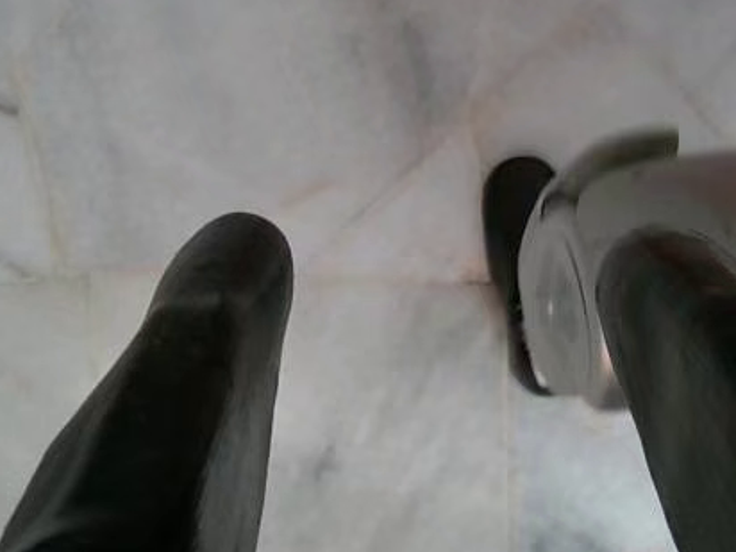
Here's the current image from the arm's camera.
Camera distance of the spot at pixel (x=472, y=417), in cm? 63.9
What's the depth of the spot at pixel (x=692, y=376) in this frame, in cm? 7.6
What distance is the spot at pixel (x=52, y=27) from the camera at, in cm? 63.5
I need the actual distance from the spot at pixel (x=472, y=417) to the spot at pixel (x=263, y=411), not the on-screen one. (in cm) 56.8
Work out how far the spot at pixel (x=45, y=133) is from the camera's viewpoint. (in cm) 65.0
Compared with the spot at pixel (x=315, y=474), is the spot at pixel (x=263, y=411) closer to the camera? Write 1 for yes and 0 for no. 1
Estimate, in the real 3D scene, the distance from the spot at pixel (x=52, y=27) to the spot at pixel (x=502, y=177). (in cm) 41.5
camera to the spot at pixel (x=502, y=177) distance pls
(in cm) 59.5
